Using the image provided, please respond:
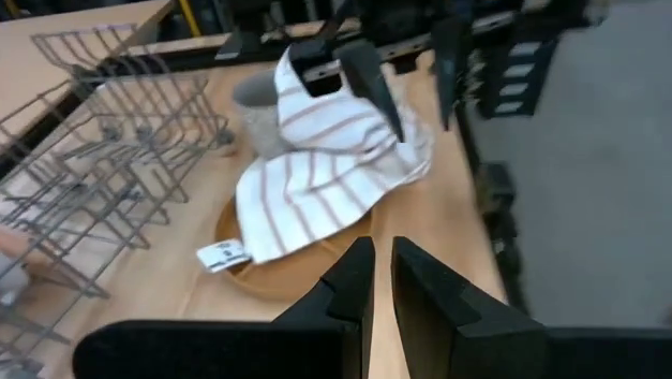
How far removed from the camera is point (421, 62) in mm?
656

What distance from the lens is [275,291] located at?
343mm

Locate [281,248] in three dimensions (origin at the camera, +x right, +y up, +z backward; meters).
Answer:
(-0.059, -0.064, -0.374)

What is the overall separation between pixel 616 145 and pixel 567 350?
1787mm

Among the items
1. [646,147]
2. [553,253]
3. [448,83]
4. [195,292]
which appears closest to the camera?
[448,83]

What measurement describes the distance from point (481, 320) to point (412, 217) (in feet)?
1.159

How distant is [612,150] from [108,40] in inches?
71.89

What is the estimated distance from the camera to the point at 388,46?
29.7cm

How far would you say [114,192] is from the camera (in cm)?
49.3

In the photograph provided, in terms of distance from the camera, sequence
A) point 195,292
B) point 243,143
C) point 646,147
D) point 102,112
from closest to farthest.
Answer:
point 195,292 → point 243,143 → point 102,112 → point 646,147

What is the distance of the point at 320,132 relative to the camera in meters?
0.414

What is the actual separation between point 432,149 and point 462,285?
1.373ft

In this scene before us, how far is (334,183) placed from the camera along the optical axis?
408 millimetres

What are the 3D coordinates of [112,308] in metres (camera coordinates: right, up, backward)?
(-0.238, -0.127, -0.366)

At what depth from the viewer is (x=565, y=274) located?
1042mm

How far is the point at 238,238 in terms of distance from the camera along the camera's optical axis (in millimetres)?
397

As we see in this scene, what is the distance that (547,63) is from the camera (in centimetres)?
68.3

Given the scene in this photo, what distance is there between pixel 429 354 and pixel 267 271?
318 millimetres

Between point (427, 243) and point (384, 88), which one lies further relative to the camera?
point (427, 243)

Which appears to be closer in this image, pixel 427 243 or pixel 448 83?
pixel 448 83

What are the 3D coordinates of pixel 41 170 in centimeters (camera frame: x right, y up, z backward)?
(-46.5, 3.0, -54.7)

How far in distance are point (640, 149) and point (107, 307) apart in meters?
1.803

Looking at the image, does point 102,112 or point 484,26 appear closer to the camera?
point 484,26
